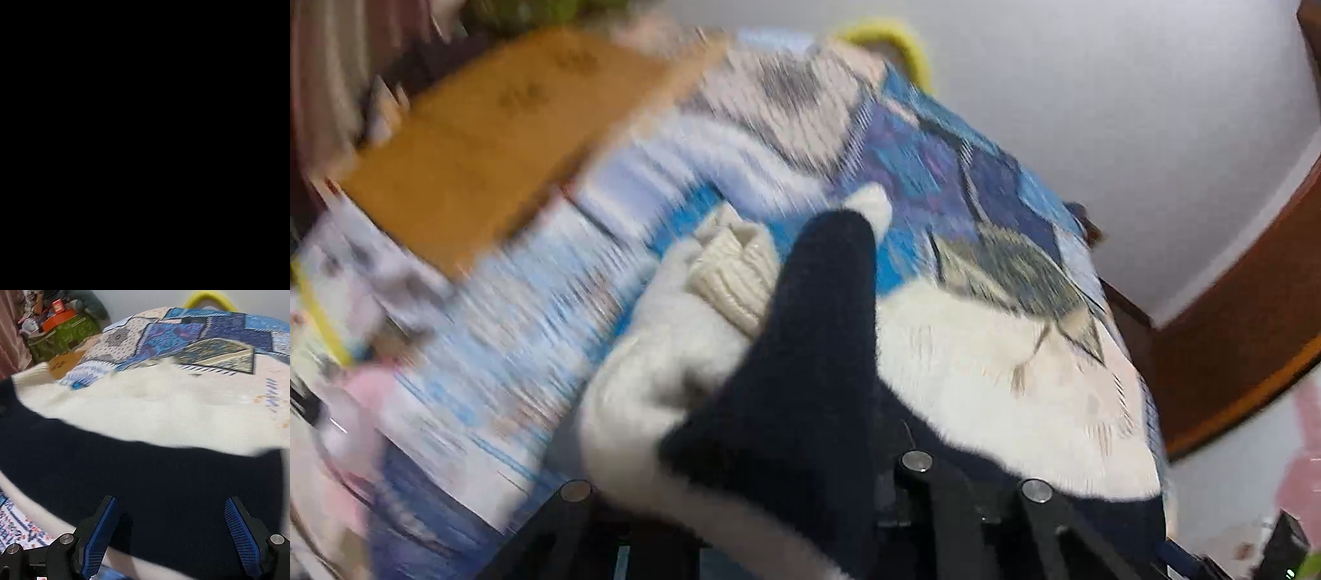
estimated 3D distance, the sweater at (145, 477) to the point at (263, 526)	9.7 centimetres
the point at (263, 526) observed depth	7.1 centimetres
distance from camera to the sweater at (145, 477)	15.1 centimetres
depth to the point at (146, 373)	29.4 centimetres
